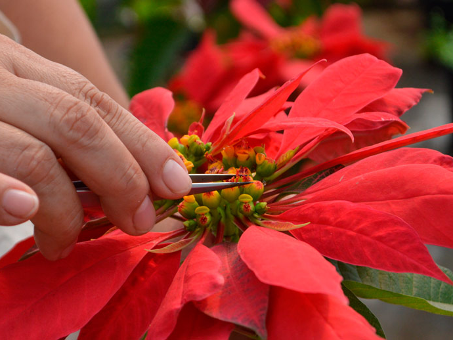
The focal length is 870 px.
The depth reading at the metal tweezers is 347mm.
